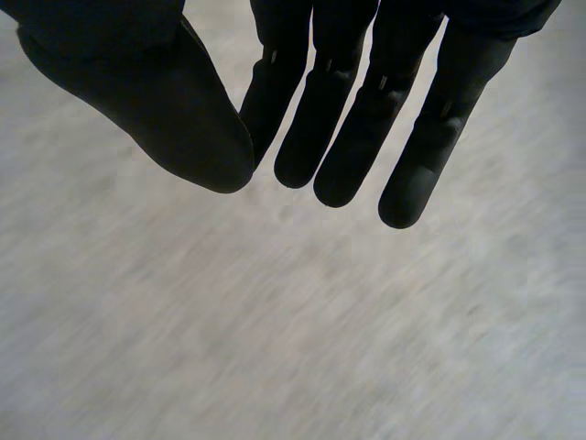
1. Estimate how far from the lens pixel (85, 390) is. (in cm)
About 44 centimetres.
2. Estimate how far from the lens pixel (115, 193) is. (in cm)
About 49 centimetres.
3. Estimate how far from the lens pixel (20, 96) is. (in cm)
About 46 centimetres.
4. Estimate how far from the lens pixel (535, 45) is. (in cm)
About 85 centimetres.
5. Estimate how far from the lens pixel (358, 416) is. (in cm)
About 56 centimetres.
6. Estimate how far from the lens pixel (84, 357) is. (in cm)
About 45 centimetres.
